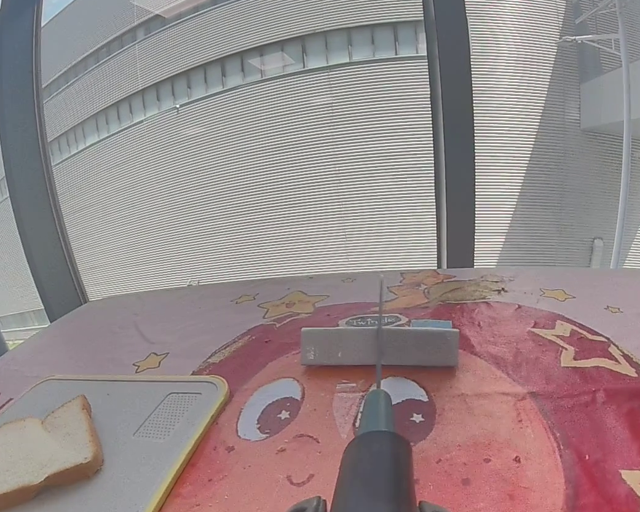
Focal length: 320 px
The depth of the spot at pixel (x=578, y=352) exceeds that of the spot at pixel (x=306, y=479) by 6 centimeters.
Compared with the spot at pixel (x=248, y=451), the spot at pixel (x=521, y=133) is farther from the lens by 50 centimeters.
Along the camera's viewing axis, the spot at pixel (x=193, y=344) is 32 centimeters out.
Between the spot at pixel (x=451, y=461) and the spot at pixel (x=538, y=401), the one closer to the camera is the spot at pixel (x=451, y=461).
A string stretched from the spot at pixel (x=193, y=344) to the spot at pixel (x=451, y=461) would measure 28 centimeters.
A straight line from the spot at pixel (x=578, y=352) to the spot at pixel (x=538, y=401) would be 8 centimeters long.
The direct distance between the spot at pixel (x=248, y=451) and the spot at pixel (x=521, y=133) works out to 82 centimeters.
